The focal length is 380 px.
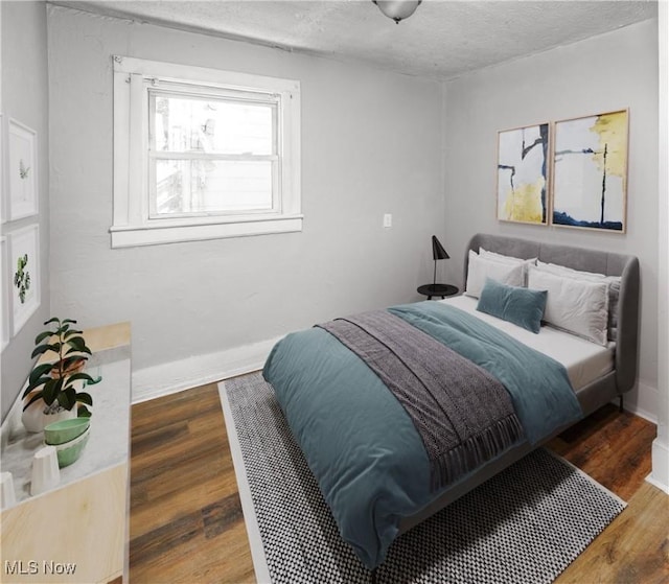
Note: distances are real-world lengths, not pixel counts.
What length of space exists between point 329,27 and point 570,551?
3.17 meters

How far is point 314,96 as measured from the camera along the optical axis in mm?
3104

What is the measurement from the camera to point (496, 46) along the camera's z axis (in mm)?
2828

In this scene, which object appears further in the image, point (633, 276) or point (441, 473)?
point (633, 276)

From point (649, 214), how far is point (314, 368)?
232cm

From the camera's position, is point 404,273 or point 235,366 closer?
point 235,366

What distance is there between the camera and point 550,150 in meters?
2.88

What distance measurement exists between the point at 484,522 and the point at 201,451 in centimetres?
154

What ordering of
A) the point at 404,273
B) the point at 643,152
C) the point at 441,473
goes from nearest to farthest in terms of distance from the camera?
the point at 441,473, the point at 643,152, the point at 404,273

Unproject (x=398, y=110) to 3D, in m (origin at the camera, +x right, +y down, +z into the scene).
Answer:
(0.60, -1.71, 3.55)

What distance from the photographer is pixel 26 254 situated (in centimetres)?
177

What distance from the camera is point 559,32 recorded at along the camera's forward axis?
8.38 feet

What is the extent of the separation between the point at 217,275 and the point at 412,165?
2156 millimetres

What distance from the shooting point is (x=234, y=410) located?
102 inches

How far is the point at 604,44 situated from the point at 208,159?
9.34 feet

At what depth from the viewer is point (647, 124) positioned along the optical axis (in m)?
2.36

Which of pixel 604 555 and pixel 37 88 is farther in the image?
pixel 37 88

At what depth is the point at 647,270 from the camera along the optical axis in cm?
244

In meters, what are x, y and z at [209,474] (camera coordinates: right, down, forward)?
(-0.67, 0.98, 2.01)

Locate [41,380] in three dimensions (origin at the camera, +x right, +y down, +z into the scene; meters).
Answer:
(-1.11, 0.34, 1.43)

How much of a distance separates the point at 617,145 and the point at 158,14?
120 inches

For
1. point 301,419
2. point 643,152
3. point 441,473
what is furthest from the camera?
point 643,152

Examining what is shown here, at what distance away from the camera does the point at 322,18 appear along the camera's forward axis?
239cm
